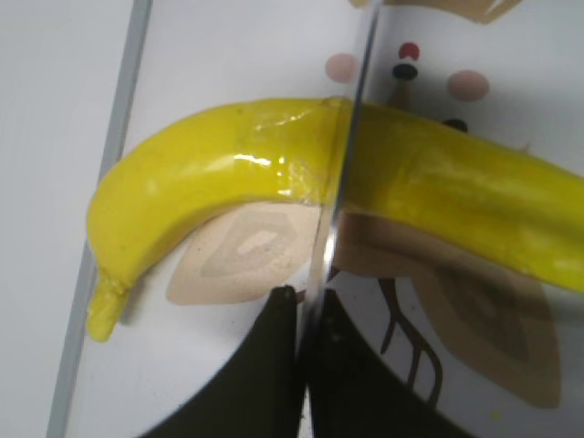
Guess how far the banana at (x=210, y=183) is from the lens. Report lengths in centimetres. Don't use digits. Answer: thirteen centimetres
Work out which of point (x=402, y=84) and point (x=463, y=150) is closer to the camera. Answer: point (x=463, y=150)
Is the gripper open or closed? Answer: Apparently closed
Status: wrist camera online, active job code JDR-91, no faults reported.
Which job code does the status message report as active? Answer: JDR-91
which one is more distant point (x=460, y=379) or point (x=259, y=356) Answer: point (x=460, y=379)
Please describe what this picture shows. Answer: A long, thin, blade-like object extends from a dark, blurred holder across a glossy yellow banana, which lies on a pale surface printed with brown shapes and coloured dots.
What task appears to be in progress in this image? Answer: Apparently cutting a banana
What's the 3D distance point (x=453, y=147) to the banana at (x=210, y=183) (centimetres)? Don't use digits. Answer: seven centimetres
